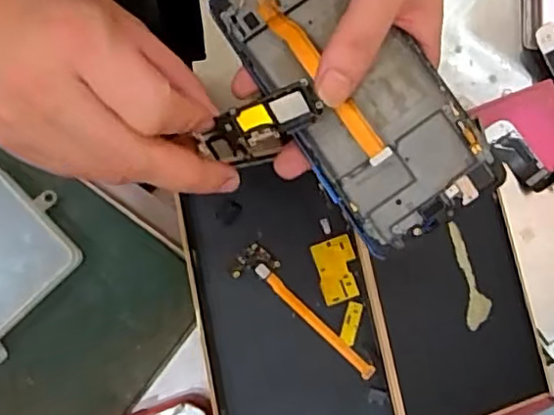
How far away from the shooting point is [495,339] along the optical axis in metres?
0.381

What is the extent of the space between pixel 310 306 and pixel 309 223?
52mm

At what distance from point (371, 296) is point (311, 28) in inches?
6.58

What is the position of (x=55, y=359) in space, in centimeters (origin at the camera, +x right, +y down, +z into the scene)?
(-15.4, 10.7, 48.1)

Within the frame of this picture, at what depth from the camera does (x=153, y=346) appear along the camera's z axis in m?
0.470

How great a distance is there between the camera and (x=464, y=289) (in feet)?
1.268

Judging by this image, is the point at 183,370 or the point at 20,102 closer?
the point at 20,102

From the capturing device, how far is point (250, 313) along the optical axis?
397 mm

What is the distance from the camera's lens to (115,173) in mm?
269

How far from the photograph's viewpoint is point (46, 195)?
0.475 metres

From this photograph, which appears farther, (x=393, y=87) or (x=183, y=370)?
(x=183, y=370)

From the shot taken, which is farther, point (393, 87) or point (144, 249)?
point (144, 249)

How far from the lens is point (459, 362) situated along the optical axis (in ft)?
1.245

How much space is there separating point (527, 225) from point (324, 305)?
147 mm

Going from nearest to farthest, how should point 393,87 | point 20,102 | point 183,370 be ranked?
point 20,102
point 393,87
point 183,370

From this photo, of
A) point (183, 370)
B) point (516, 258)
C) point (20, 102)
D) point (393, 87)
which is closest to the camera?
point (20, 102)

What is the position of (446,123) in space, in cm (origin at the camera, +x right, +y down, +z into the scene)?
(8.2, -4.0, 28.5)

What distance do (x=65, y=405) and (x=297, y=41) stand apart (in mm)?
325

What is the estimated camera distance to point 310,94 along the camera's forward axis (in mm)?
273

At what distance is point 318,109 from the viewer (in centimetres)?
27.5

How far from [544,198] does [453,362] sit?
12.7 centimetres

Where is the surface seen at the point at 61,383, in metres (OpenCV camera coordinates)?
(-0.149, 0.122, 0.478)

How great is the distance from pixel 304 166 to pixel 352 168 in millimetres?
23
